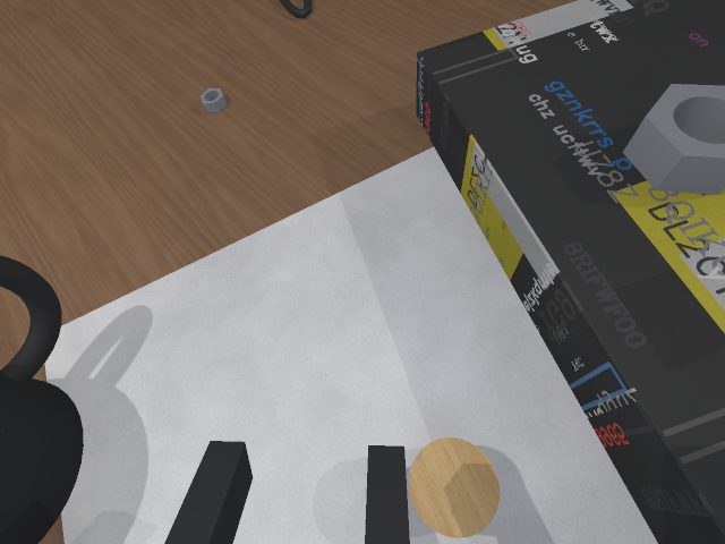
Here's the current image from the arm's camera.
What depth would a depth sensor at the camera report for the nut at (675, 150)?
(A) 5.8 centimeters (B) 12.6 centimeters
B

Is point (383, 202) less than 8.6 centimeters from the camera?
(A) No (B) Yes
A

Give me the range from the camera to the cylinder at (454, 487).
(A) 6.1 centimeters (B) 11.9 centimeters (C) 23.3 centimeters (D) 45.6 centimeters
B

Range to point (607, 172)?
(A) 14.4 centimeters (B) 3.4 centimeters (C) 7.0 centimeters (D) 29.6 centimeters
A

